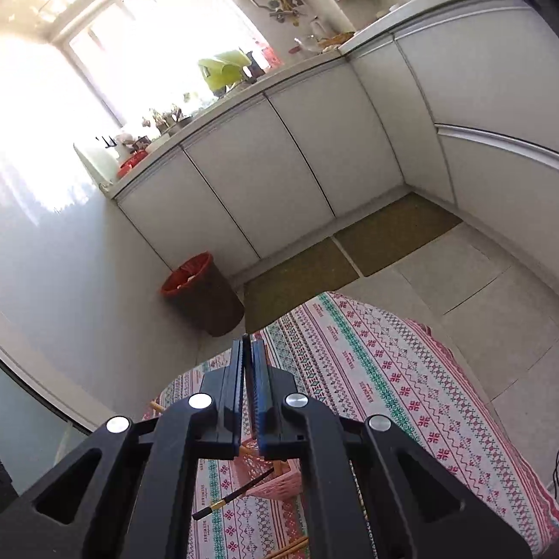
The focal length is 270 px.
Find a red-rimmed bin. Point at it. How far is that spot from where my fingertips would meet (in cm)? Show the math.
Where the fingertips would meet: at (251, 357), depth ≈ 12.9 cm
Red-rimmed bin: at (197, 288), depth ≈ 97.1 cm
Forward = object depth - fingertip depth = 97.1 - 12.9 = 84.2 cm
Right of the fingertips ≈ -19.2 cm
Down from the fingertips ≈ -2.2 cm
Total distance = sqrt(forward^2 + right^2 + down^2) = sqrt(84.2^2 + (-19.2)^2 + (-2.2)^2) = 86.4 cm
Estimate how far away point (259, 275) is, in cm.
130.3
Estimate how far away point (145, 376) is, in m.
0.777
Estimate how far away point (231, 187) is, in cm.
103.9
